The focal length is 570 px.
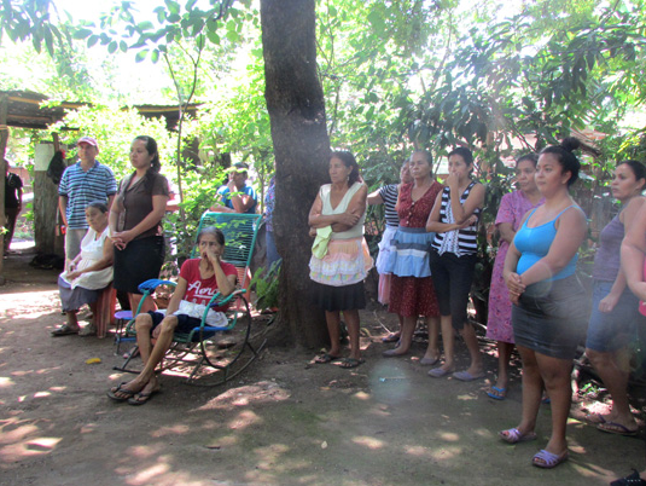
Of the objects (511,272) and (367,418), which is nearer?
(511,272)

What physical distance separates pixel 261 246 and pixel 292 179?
10.0ft

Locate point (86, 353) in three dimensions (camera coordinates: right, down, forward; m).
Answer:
(-2.19, 1.03, 5.38)

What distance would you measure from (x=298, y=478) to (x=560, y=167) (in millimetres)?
2133

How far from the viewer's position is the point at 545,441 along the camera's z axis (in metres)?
3.30

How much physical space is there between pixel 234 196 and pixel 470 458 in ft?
16.0

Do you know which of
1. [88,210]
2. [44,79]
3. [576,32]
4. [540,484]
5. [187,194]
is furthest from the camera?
[44,79]

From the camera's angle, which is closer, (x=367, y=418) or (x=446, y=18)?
(x=367, y=418)

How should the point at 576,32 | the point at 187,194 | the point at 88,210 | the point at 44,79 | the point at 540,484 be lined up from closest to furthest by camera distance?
the point at 540,484
the point at 576,32
the point at 88,210
the point at 187,194
the point at 44,79

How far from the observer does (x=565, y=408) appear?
299 centimetres

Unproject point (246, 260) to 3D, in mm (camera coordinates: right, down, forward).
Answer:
(-770, 180, 5830)

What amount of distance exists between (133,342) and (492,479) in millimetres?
3982

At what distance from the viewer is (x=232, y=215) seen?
589 cm

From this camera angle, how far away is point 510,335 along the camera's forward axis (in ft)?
13.3

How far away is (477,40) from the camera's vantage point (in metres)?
4.84

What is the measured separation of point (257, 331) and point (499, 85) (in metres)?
3.16

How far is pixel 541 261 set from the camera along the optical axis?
9.54ft

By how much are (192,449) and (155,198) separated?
258cm

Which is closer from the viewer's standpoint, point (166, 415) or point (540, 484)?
point (540, 484)

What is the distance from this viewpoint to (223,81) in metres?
10.4

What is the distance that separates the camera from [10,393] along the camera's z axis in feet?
14.2

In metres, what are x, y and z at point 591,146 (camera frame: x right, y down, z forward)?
(3.13, -1.12, 6.50)

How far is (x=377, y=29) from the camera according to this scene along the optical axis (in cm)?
652
